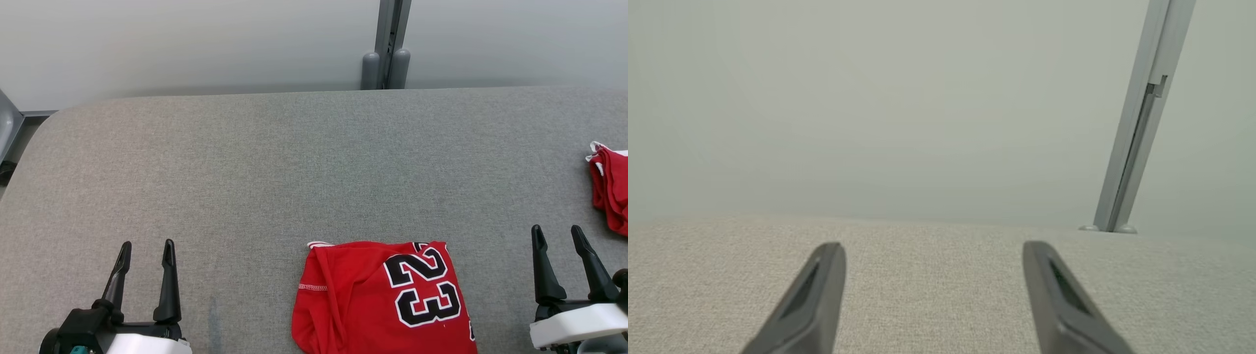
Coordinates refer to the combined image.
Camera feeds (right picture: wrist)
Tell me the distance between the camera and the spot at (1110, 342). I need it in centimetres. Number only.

7.2

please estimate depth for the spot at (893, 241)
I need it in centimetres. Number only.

42.2

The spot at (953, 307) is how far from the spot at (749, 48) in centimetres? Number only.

56.0

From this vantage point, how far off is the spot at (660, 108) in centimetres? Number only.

72.5

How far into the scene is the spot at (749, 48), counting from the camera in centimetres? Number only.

69.6

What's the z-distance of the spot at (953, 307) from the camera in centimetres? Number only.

32.3

